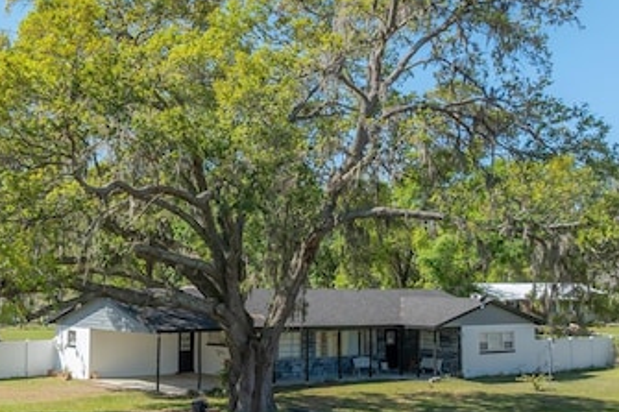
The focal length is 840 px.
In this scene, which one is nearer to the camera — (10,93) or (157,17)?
(10,93)

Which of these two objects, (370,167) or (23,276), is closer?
(23,276)

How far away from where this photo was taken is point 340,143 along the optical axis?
20103mm

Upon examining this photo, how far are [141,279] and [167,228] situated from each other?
3.26 m

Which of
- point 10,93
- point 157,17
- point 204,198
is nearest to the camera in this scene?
point 10,93

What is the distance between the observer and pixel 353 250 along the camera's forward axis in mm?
22377

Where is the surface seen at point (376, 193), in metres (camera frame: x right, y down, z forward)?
(1.66, -0.33, 21.29)

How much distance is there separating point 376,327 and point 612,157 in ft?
64.3

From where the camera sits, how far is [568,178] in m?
19.8

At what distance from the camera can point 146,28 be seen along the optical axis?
864 inches

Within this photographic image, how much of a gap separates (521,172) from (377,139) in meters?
3.73

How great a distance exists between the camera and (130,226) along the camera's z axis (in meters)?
18.1

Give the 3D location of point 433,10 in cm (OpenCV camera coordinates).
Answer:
(302, -480, 2064)

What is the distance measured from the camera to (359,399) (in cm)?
2947

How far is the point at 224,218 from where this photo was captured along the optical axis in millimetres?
21376

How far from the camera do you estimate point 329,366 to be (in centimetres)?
3624

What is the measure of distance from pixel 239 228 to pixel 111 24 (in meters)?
6.06

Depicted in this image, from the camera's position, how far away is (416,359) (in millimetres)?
38593

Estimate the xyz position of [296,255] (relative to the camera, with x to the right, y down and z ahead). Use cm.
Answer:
(-34, 127, 2168)

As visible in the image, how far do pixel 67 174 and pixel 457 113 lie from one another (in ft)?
31.6

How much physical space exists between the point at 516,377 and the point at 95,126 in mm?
27391

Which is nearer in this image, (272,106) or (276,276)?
(272,106)

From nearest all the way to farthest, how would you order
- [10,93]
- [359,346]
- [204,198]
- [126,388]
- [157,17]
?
[10,93] < [204,198] < [157,17] < [126,388] < [359,346]
